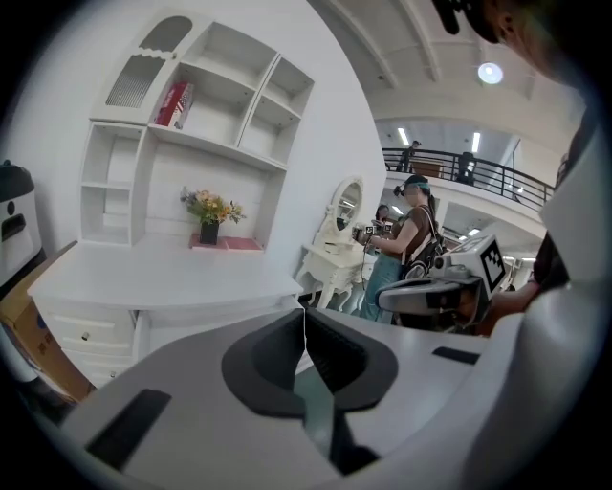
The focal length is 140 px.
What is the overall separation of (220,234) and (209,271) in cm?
42.3

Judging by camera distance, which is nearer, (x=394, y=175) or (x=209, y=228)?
(x=209, y=228)

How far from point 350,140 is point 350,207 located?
2.484 feet

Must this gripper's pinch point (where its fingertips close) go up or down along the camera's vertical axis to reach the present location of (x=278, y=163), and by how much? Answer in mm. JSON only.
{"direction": "up", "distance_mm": 476}

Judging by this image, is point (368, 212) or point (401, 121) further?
point (401, 121)

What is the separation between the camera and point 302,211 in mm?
1228

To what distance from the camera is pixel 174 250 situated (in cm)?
53.4

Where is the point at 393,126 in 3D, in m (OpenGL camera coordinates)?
(3.063, 4.026, -3.735)

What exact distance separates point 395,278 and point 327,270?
52.5 centimetres

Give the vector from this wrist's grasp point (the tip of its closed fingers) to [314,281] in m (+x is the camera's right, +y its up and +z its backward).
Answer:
(0.094, -0.399, -1.508)

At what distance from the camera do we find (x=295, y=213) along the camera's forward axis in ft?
3.916

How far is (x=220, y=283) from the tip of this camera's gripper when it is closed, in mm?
481

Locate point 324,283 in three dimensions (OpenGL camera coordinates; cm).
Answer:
(16.3, -34.6, -117.6)

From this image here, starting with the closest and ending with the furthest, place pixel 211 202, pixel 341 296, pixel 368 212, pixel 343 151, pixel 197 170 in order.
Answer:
pixel 211 202
pixel 197 170
pixel 343 151
pixel 341 296
pixel 368 212

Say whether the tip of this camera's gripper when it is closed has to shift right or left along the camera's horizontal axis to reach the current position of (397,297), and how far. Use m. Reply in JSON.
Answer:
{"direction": "right", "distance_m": 0.094}

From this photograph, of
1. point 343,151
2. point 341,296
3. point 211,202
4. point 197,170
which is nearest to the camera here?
point 211,202

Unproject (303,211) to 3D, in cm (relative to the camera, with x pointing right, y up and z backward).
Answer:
(-1.4, 26.8, -124.2)

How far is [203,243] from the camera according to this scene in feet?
2.185

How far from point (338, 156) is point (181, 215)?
54.27 inches

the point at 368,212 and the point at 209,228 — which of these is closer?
the point at 209,228

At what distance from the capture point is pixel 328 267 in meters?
1.161

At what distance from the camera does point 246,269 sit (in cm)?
61.9

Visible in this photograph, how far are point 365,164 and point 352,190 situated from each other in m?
0.437

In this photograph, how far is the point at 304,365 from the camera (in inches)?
15.04

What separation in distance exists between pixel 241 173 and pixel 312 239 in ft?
2.884

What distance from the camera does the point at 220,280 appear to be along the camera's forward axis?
1.577 ft

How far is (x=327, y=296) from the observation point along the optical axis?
3.810 feet
